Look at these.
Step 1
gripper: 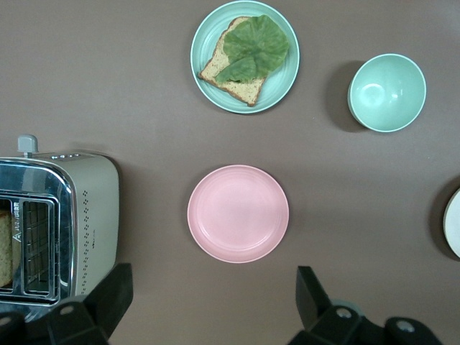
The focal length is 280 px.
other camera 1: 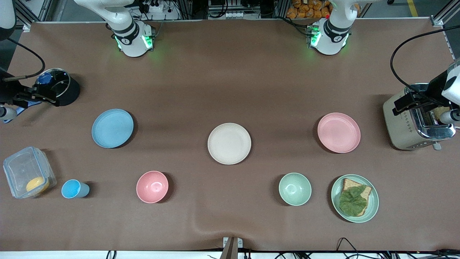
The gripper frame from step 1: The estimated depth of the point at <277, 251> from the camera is 0.579 metres.
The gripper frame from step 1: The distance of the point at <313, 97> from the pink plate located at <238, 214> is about 0.273 metres.
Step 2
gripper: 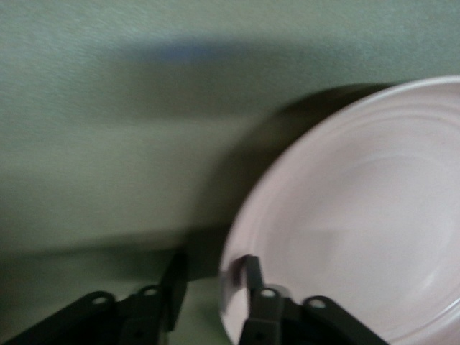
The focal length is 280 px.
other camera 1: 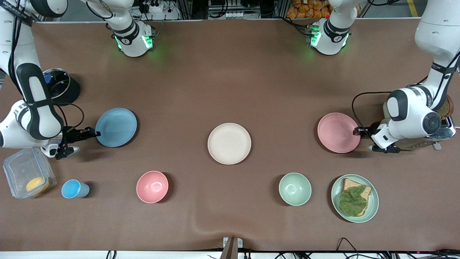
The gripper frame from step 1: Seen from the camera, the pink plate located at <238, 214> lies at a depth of 0.568 metres.
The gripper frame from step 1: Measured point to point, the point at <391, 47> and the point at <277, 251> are 0.457 metres apart.
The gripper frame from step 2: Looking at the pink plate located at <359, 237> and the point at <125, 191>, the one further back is the pink plate located at <359, 237>.
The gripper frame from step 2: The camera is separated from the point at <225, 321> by 0.145 metres.
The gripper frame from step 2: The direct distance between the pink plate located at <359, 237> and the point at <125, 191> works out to 0.135 metres.
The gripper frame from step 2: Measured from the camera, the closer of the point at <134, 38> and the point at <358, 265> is the point at <134, 38>.
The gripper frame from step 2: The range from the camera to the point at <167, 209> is 0.142 metres.
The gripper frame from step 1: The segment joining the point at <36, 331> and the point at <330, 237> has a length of 0.552 metres.
